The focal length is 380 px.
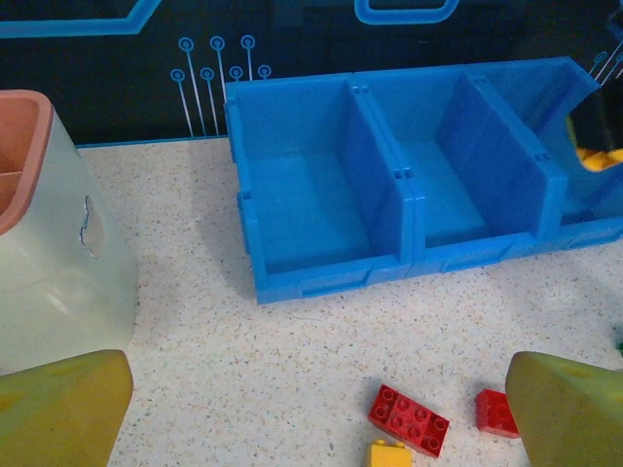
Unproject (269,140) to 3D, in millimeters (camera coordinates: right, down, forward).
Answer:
(-55, -121, 497)

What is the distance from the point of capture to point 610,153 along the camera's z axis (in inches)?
13.85

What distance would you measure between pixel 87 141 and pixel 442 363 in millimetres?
544

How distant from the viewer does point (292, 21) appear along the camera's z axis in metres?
0.450

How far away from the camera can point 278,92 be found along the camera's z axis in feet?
1.466

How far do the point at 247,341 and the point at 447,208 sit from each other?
0.957 feet

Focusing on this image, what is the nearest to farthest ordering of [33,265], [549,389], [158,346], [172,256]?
[549,389]
[33,265]
[158,346]
[172,256]

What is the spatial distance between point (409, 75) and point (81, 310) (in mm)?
432

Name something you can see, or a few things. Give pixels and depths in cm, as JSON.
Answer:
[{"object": "red lego", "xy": [409, 419], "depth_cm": 32.0}, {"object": "bin", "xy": [321, 277], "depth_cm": 35.5}]

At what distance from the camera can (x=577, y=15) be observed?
0.503m

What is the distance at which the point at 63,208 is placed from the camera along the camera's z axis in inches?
9.90

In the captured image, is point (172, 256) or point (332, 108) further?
point (332, 108)

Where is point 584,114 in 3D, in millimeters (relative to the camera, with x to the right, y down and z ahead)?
(262, -114, 359)

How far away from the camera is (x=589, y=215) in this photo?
1.587 feet

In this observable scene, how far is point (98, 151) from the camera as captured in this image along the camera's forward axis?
0.512m

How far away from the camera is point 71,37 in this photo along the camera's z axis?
42.4cm

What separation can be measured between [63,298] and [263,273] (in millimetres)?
151

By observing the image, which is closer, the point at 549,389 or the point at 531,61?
the point at 549,389
